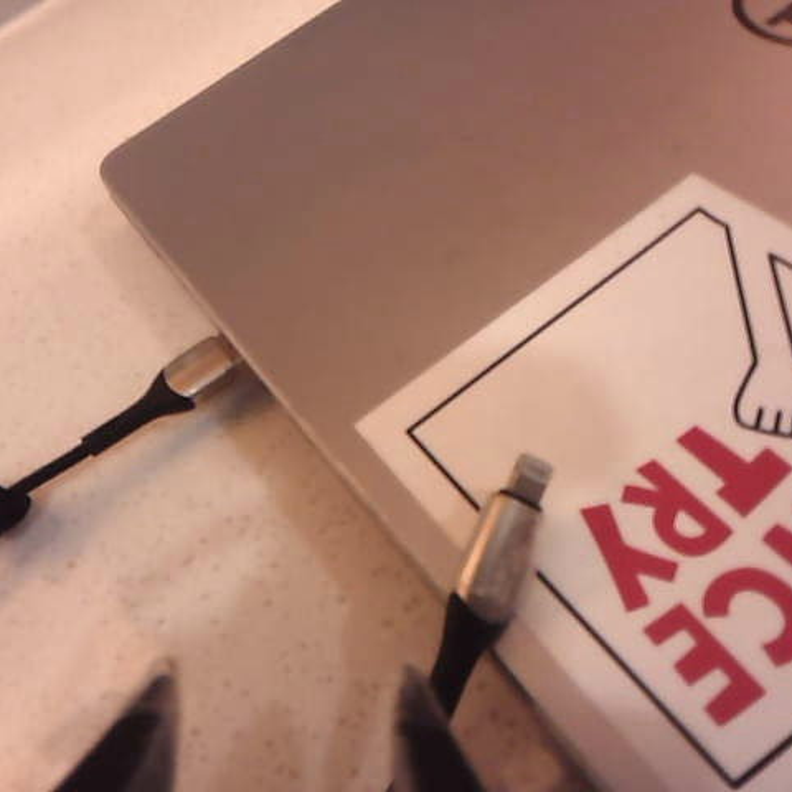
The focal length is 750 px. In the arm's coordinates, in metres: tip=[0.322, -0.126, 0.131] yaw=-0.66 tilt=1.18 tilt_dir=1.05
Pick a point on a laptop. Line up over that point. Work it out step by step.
Laptop: at (405, 165)
Where the gripper would land: (388, 779)
Error right in the picture ≈ 0.013 m
Error up in the picture ≈ 0.132 m
Picture right, in the arm's axes = (cos(yaw), sin(yaw)) = (cos(-0.66), sin(-0.66)) = (0.790, -0.613)
Picture up, in the arm's axes = (-sin(yaw), cos(yaw)) = (0.613, 0.790)
Move = error right × picture right + error up × picture up = 0.013 × (0.790, -0.613) + 0.132 × (0.613, 0.790) = (0.091, 0.096) m
Target = tip + move = (0.322, -0.126) + (0.091, 0.096) = (0.413, -0.030) m
Length of the move = √(0.091² + 0.096²) = 0.132 m
Already lined up (within 0.02 m)? 0.132 ≥ 0.02, so no
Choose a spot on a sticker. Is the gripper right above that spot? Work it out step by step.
Sticker: at (683, 372)
Where the gripper would land: (388, 779)
Error right in the picture ≈ 0.062 m
Error up in the picture ≈ 0.061 m
Picture right, in the arm's axes = (cos(yaw), sin(yaw)) = (cos(-0.66), sin(-0.66)) = (0.790, -0.613)
Picture up, in the arm's axes = (-sin(yaw), cos(yaw)) = (0.613, 0.790)
Move = error right × picture right + error up × picture up = 0.062 × (0.790, -0.613) + 0.061 × (0.613, 0.790) = (0.086, 0.010) m
Target = tip + move = (0.322, -0.126) + (0.086, 0.010) = (0.408, -0.116) m
Length of the move = √(0.086² + 0.010²) = 0.087 m
Lined up (within 0.02 m)? 0.087 ≥ 0.02, so no
